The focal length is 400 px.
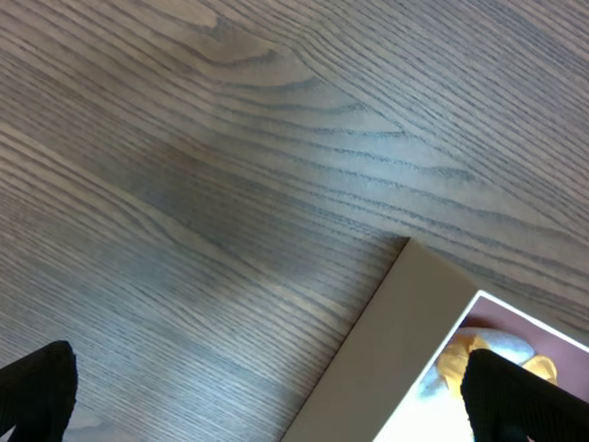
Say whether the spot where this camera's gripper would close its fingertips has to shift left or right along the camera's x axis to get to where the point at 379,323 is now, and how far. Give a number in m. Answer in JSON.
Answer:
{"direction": "right", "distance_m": 0.058}

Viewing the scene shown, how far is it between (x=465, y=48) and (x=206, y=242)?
200mm

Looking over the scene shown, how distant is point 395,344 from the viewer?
8.50 inches

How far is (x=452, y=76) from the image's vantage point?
248mm

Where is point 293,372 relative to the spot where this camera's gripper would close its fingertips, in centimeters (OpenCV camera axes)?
(0.5, 7.3, 18.6)

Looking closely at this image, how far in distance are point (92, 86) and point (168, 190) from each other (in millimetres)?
77

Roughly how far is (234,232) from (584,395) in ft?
0.907

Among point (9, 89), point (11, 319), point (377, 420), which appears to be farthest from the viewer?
point (11, 319)

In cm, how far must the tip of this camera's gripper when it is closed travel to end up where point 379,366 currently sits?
14.2

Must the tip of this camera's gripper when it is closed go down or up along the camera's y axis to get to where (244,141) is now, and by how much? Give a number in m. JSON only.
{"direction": "up", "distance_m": 0.083}

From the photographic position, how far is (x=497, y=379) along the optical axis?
8.4 cm

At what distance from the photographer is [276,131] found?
0.812ft

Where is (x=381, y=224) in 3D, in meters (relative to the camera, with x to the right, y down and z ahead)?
(0.056, 0.002, 0.263)

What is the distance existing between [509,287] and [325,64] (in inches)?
7.59

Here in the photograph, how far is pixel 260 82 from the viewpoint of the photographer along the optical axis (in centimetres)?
24.1

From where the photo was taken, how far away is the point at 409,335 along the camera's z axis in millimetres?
208

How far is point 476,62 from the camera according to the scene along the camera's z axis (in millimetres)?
247

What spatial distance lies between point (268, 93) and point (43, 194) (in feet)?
0.515

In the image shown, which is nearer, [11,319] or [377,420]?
[377,420]

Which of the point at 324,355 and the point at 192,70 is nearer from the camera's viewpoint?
the point at 192,70

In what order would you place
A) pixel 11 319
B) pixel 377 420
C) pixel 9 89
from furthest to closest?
pixel 11 319
pixel 9 89
pixel 377 420

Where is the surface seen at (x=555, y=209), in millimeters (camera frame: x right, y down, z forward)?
(170, -8, 268)

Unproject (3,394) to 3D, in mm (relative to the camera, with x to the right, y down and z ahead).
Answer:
(-52, 31, 67)

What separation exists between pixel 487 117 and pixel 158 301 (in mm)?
243

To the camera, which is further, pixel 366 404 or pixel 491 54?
pixel 491 54

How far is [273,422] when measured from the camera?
288 millimetres

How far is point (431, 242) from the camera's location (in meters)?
0.268
